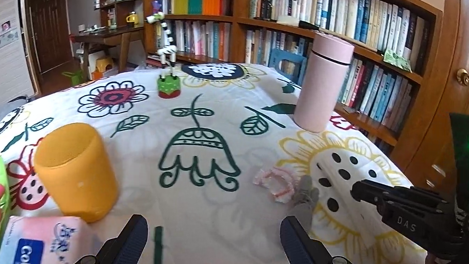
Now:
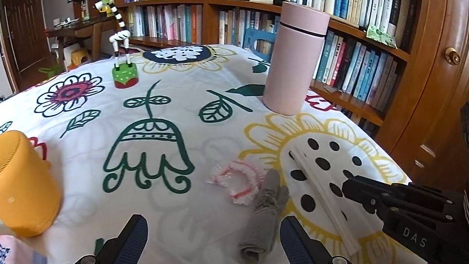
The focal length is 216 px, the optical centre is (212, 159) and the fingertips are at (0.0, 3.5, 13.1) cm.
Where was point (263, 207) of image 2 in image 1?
[300, 203]
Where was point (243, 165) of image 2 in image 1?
[281, 171]
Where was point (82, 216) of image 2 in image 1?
[140, 207]
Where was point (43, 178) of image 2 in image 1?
[107, 169]
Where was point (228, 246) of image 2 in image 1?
[271, 235]
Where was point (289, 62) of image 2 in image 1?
[318, 87]
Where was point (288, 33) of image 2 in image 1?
[318, 61]
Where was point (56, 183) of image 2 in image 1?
[115, 176]
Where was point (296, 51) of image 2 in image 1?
[324, 78]
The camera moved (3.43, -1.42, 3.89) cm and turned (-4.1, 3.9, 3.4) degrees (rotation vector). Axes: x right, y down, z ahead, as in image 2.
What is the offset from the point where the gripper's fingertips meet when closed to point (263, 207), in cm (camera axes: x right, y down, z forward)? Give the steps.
Same point in image 1: (300, 203)
Lens distortion: small
Corrected for the turn = (300, 203) rotated by (4.1, -3.9, -3.4) degrees = (284, 182)
Disparity in y = 182 - 207 = -25 px
Pixels from centre = 182 - 159 = 23 px
Depth = (focal length * move down - pixels from centre * move ahead) / disparity = (216 * (-1.42) - 23 * 3.89) / (-25) = (-306.72 - 89.47) / (-25) = -396.19 / (-25) = 15.8 cm
Right of the camera = (x - centre x) * depth / focal length = (263 - 212) * 15.8 / 216 = 3.7 cm
Down from the camera = (y - centre y) * depth / focal length = (207 - 159) * 15.8 / 216 = 3.5 cm
From the fingertips = (right, down, depth) - fingertips = (3.7, 3.5, 15.8) - (0.0, 3.5, 13.1) = (3.7, 0.0, 2.7) cm
Between the fingers? no
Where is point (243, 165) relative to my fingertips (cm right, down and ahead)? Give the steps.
Same point in image 1: (281, 171)
Lens distortion: too large to triangulate
Estimated depth ~ 21.2 cm
Right of the camera = (x - centre x) * depth / focal length = (243 - 212) * 21.2 / 216 = 3.0 cm
Down from the camera = (y - centre y) * depth / focal length = (165 - 159) * 21.2 / 216 = 0.6 cm
From the fingertips = (right, down, depth) - fingertips = (3.0, 0.6, 21.2) - (0.0, 3.5, 13.1) = (3.0, -2.9, 8.1) cm
Between the fingers? no
